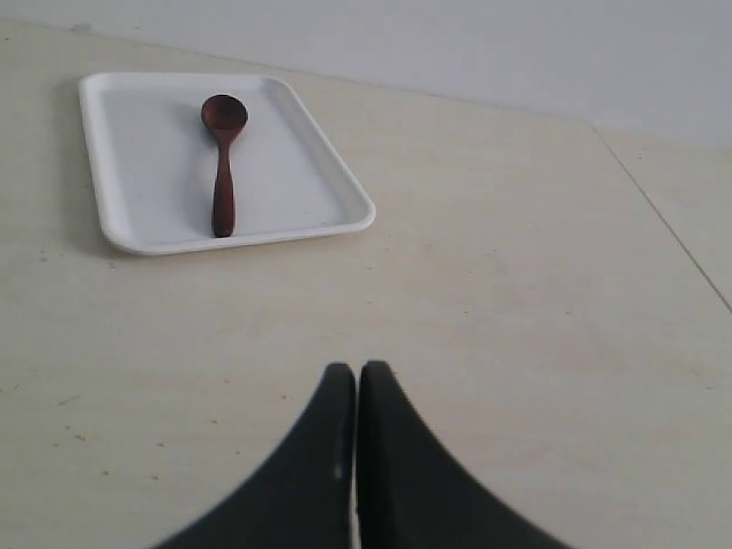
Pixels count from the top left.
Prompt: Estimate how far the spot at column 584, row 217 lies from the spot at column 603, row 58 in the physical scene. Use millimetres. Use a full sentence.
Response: The distance of the spot at column 603, row 58 from the spot at column 584, row 217 is about 238 mm.

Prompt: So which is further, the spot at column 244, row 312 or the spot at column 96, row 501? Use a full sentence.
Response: Of the spot at column 244, row 312 and the spot at column 96, row 501, the more distant from the viewpoint is the spot at column 244, row 312.

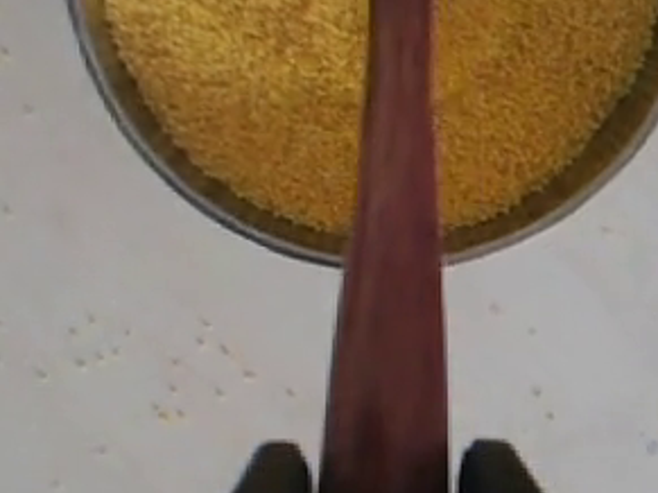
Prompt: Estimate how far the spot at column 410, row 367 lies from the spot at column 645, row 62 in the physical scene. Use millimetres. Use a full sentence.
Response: The distance of the spot at column 645, row 62 from the spot at column 410, row 367 is about 177 mm.

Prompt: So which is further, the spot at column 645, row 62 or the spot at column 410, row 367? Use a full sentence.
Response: Of the spot at column 645, row 62 and the spot at column 410, row 367, the more distant from the viewpoint is the spot at column 645, row 62.

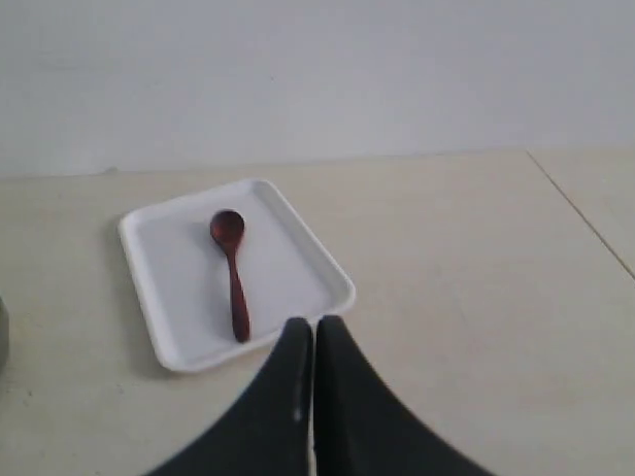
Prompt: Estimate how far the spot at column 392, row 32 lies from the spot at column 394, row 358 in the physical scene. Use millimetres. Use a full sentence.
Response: The distance of the spot at column 394, row 358 from the spot at column 392, row 32 is about 394 mm.

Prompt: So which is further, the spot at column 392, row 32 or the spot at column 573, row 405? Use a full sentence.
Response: Of the spot at column 392, row 32 and the spot at column 573, row 405, the more distant from the viewpoint is the spot at column 392, row 32.

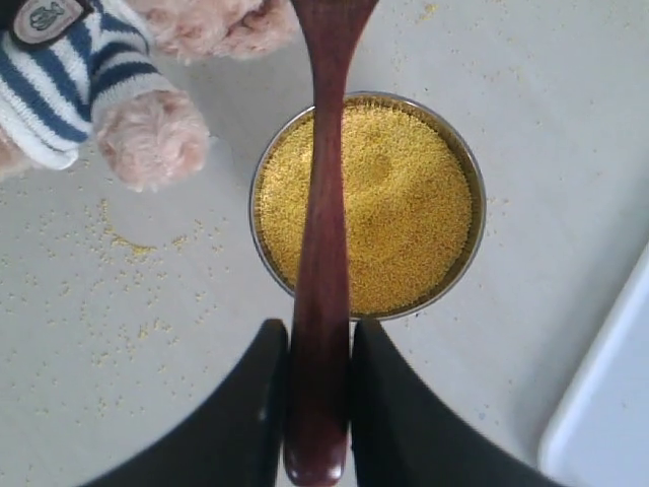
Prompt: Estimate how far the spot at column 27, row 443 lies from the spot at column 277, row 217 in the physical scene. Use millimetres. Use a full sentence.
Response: The distance of the spot at column 277, row 217 from the spot at column 27, row 443 is about 233 mm.

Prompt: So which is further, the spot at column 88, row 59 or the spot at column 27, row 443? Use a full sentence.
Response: Of the spot at column 88, row 59 and the spot at column 27, row 443, the more distant from the viewpoint is the spot at column 27, row 443.

